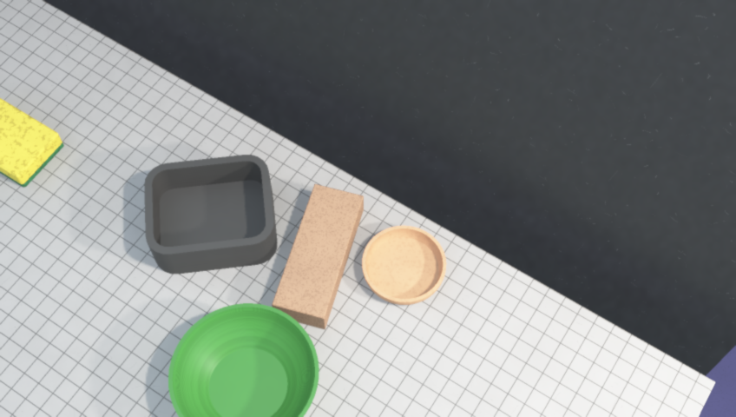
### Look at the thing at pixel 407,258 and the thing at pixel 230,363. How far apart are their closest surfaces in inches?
3.3

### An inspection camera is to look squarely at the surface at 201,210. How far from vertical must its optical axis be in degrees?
0

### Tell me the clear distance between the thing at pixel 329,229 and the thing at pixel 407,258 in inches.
0.6

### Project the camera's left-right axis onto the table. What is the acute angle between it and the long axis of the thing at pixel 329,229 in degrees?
74

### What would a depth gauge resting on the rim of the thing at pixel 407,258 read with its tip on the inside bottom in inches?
0.6

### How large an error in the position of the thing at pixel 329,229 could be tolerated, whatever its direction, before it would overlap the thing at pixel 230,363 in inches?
0.5

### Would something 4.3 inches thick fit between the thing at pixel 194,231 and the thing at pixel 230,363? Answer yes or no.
no

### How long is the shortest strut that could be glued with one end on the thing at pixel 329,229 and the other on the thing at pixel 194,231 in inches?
0.8

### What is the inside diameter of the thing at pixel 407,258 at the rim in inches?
2.9

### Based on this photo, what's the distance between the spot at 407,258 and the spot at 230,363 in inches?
7.8

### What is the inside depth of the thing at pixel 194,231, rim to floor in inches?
1.5

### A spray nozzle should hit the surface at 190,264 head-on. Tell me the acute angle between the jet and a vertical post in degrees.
90

